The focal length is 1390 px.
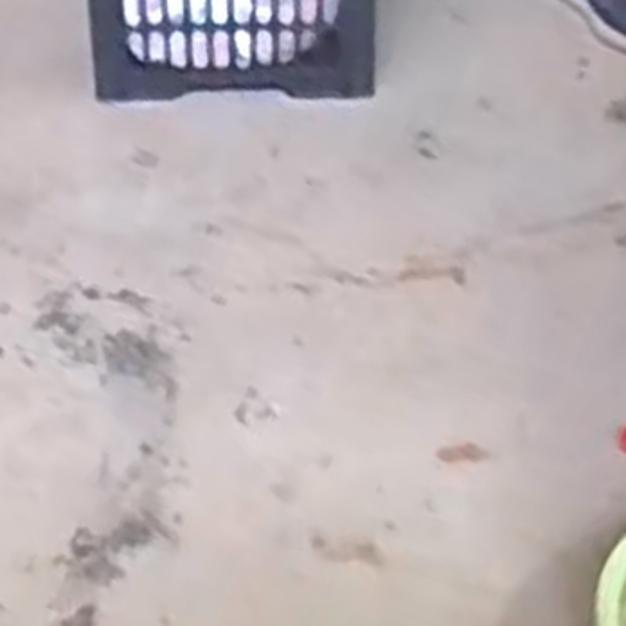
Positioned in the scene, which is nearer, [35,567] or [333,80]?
[35,567]

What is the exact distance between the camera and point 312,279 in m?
1.407

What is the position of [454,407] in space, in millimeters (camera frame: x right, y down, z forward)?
(126, 85, 1266)

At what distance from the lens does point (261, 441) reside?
47.93 inches

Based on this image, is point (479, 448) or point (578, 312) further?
point (578, 312)

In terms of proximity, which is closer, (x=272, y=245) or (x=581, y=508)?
(x=581, y=508)

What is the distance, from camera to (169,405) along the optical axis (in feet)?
4.101

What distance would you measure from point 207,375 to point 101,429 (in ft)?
0.377

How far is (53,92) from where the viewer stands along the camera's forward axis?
1676 millimetres

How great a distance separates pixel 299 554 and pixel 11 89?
818mm

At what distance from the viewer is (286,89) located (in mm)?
1710

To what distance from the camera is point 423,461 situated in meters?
1.217

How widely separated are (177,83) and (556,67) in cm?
46.4

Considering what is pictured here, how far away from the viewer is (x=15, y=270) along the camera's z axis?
143.0cm

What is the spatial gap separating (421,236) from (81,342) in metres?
0.379

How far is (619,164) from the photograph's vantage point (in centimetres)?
157.5

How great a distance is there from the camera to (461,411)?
1.263 meters

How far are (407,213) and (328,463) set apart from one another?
396mm

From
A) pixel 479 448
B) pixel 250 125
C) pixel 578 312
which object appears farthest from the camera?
pixel 250 125

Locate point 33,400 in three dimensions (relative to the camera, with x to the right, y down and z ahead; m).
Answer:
(-0.256, 0.079, 1.258)

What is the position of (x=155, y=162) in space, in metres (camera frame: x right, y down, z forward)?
(-0.179, -0.170, 1.587)

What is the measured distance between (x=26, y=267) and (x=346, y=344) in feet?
1.154

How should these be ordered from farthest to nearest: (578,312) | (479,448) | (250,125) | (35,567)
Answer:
(250,125)
(578,312)
(479,448)
(35,567)
